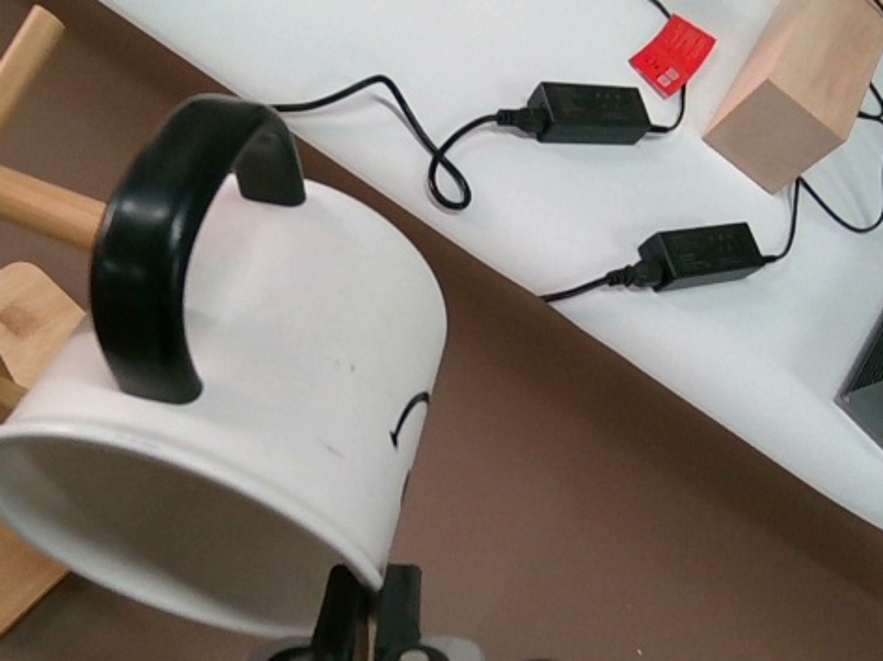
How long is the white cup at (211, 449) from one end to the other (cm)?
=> 11.1 centimetres.
